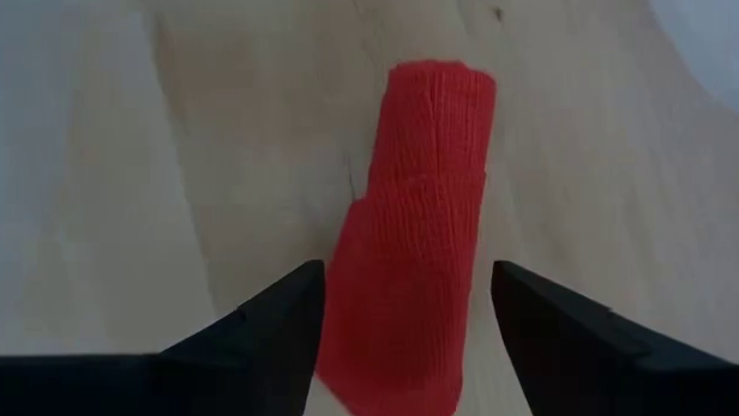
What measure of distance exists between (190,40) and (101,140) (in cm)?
5.5

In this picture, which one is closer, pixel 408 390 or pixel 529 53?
pixel 408 390

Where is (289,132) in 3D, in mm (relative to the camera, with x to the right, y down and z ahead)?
(-33, -31, 160)

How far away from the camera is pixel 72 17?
6.37 inches

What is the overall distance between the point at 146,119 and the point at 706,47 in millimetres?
235

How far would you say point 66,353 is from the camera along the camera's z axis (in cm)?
15.6

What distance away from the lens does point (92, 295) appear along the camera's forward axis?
0.516ft

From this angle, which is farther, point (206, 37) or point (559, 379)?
point (206, 37)

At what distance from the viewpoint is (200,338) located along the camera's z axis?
0.06m

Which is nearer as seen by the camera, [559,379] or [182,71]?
[559,379]

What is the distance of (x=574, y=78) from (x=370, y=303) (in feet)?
0.41

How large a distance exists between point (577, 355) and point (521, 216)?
0.10m

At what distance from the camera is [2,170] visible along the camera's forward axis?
16.0 centimetres

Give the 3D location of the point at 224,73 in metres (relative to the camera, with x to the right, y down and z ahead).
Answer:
(-0.060, -0.056, 0.161)

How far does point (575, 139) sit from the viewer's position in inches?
6.30

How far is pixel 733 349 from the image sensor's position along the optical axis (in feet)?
0.51

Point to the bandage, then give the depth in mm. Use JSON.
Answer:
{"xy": [418, 243], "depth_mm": 115}

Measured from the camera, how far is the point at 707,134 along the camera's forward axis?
0.16 meters
